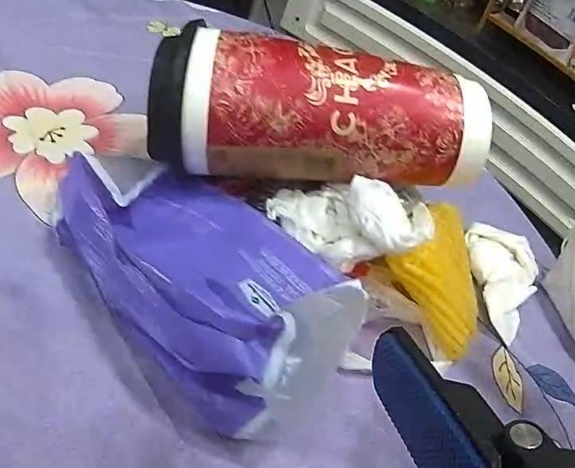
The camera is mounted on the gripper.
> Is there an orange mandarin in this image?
no
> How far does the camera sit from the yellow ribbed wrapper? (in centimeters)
approx. 24.8 cm
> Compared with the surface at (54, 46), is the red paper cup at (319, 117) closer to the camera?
yes
